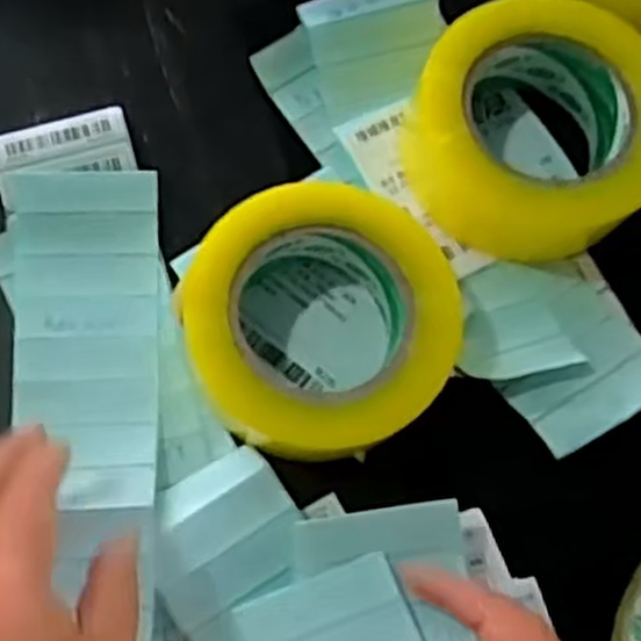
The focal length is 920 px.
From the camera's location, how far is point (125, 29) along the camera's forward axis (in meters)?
0.53

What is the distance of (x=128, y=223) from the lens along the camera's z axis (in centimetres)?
48.6

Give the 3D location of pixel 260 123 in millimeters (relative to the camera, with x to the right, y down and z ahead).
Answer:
(-35, -111, 518)

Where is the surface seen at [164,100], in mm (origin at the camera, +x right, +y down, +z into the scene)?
(-90, -125, 514)

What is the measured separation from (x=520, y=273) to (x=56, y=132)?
0.863ft

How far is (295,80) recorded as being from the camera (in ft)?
1.72

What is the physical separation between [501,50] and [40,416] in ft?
1.01

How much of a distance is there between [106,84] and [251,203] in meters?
0.14

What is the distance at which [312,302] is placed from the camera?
0.49 meters

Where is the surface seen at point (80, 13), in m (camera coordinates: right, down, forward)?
(-0.142, -0.181, 0.525)

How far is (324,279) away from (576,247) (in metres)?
0.13

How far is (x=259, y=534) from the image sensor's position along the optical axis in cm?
43.8

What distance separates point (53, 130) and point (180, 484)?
204 mm

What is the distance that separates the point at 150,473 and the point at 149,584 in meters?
0.05

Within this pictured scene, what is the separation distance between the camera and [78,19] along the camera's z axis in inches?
20.58

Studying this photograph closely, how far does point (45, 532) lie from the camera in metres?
0.33

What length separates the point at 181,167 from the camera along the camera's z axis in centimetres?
50.5

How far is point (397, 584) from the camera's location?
0.43 metres
